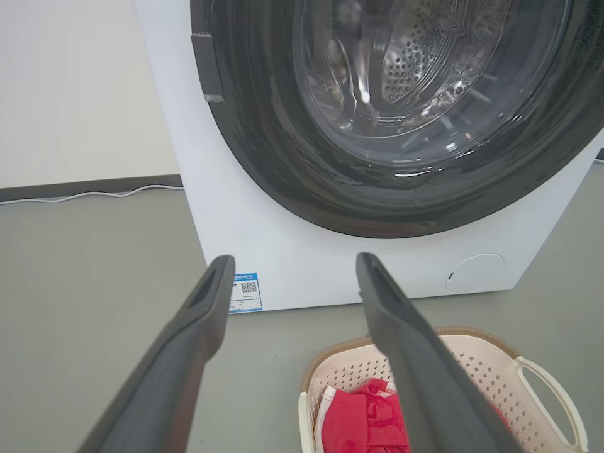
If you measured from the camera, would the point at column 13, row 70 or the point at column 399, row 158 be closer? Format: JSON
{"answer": "point at column 399, row 158"}

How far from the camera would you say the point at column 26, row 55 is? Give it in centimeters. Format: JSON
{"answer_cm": 73.9}

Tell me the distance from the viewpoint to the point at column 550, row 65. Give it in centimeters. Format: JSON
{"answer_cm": 35.1}

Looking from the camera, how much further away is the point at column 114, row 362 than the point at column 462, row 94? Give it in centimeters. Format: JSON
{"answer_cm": 14.3}

